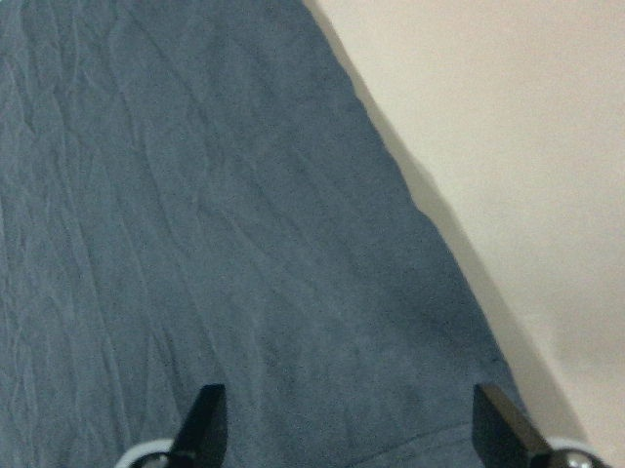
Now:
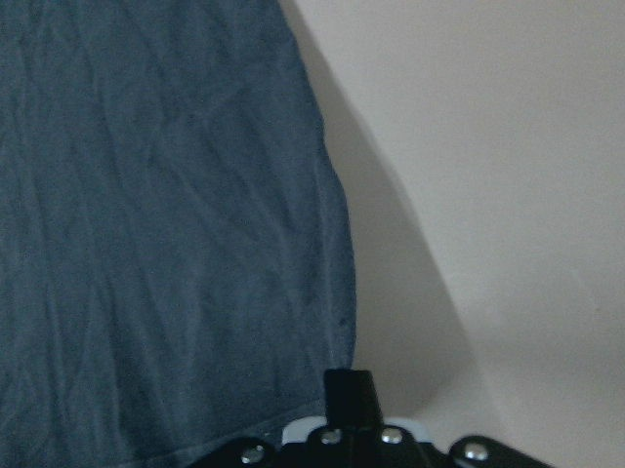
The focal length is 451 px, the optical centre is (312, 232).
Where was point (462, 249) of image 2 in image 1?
[542, 288]
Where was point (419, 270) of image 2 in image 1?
[497, 313]
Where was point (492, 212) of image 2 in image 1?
[572, 247]
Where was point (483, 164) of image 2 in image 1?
[557, 196]
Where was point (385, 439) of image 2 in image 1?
on the gripper
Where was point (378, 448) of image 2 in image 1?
on the gripper
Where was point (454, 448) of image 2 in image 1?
on the gripper
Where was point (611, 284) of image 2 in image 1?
out of view
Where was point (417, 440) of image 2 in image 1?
on the gripper
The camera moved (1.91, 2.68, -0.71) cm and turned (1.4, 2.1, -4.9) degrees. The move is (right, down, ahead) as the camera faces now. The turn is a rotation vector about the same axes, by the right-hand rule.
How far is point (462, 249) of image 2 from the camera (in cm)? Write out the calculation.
Match in image 1: (542, 288)
Lens distortion: small
Without the rotation = (542, 288) rotated by (-1.4, -2.1, 4.9) degrees = (516, 317)
Disparity in y = 317 - 249 = 68 px
Pixels from centre = 317 - 232 = 85 px
Depth = (focal length · move down - pixels from centre · move ahead) / disparity = (451 · 2.68 - 85 · (-0.71)) / 68 = (1208.68 - (-60.35)) / 68 = 1269.03 / 68 = 18.7 cm
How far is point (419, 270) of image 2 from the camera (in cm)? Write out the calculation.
Match in image 1: (497, 313)
Lens distortion: small
Without the rotation = (497, 313) rotated by (-1.4, -2.1, 4.9) degrees = (471, 338)
Disparity in y = 338 - 270 = 68 px
Pixels from centre = 338 - 232 = 106 px
Depth = (focal length · move down - pixels from centre · move ahead) / disparity = (451 · 2.68 - 106 · (-0.71)) / 68 = (1208.68 - (-75.26)) / 68 = 1283.94 / 68 = 18.9 cm
